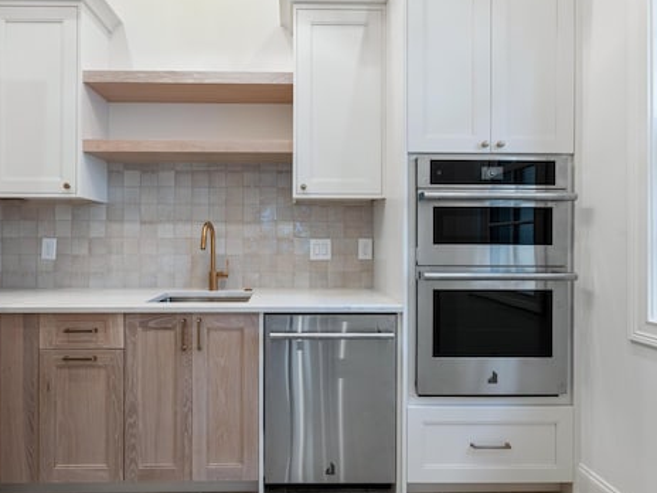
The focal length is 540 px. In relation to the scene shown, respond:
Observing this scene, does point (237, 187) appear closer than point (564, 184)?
No

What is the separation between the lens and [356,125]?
8.69 feet

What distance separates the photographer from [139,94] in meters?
2.81

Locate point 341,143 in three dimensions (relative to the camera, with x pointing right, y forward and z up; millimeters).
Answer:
(63, 2648, 506)

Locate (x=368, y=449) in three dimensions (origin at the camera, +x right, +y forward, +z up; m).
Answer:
(0.17, 2.37, -0.88)

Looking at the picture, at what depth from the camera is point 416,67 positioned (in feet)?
7.64

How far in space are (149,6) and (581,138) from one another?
93.4 inches

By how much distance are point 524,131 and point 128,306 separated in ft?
6.15

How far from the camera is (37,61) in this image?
252 centimetres

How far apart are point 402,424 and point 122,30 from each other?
101 inches

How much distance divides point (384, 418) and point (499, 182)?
114 cm

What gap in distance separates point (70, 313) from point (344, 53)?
69.5 inches

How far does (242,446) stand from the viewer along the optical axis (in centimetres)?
235

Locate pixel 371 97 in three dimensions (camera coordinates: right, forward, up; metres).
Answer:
(0.21, 2.65, 0.73)

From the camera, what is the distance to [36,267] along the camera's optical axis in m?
2.92

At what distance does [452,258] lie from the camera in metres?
2.34

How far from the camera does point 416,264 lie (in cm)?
234

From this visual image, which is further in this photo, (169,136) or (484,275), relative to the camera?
(169,136)

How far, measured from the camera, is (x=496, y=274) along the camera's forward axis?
2.34 m

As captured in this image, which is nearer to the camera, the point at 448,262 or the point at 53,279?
the point at 448,262

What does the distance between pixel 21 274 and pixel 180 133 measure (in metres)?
1.18
